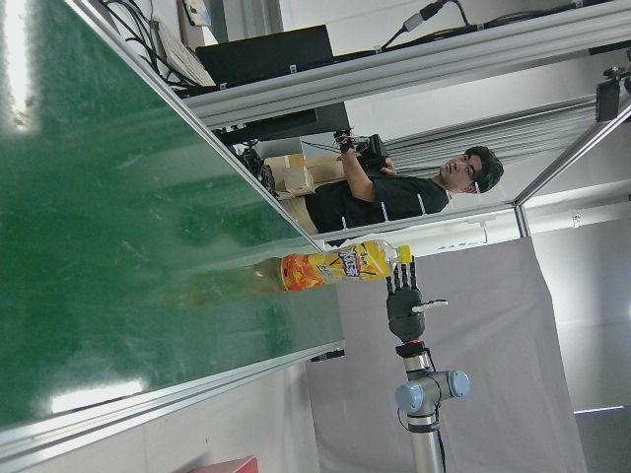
**Question:** how much farther is the spot at pixel (174, 24) compared to the spot at pixel (175, 240)
**Answer:** 0.89 meters.

**Question:** depth from camera for the spot at pixel (161, 101)
**Answer:** 0.40 meters.

**Question:** In terms of depth, which comes first from the camera: the spot at pixel (477, 458) or the spot at pixel (188, 72)?
**Answer:** The spot at pixel (188, 72).

**Question:** Is it the spot at pixel (377, 169) or the spot at pixel (478, 287) that's farther from the camera?
**Answer:** The spot at pixel (377, 169).

**Question:** Not the pixel distance, the real one: how far is the spot at pixel (477, 458) from the spot at pixel (478, 287)?
**Answer:** 0.60 meters.

